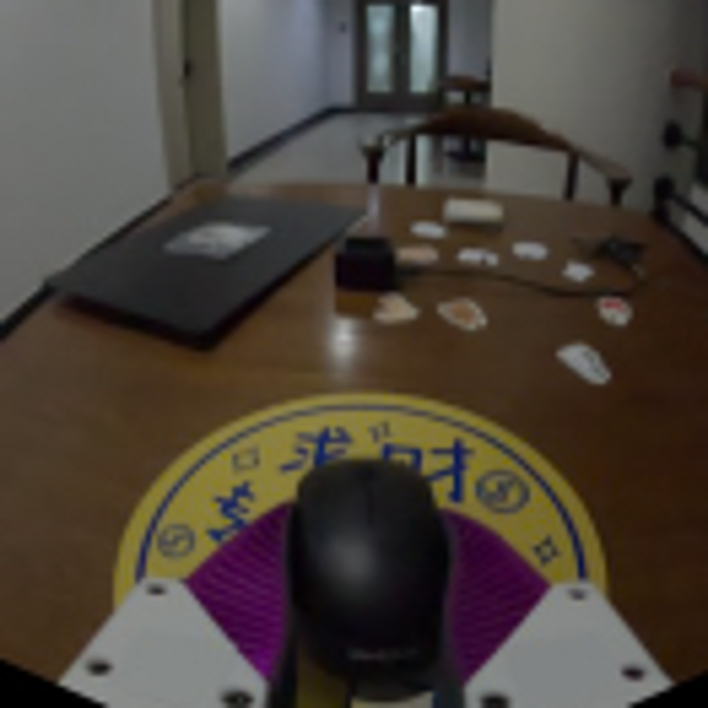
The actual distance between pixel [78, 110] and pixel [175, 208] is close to 71.5 inches.
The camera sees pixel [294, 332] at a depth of 13.6 inches.
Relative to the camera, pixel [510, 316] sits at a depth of 14.2 inches.
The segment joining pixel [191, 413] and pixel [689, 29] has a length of 69.2 inches.
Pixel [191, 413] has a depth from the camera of 10.7 inches.
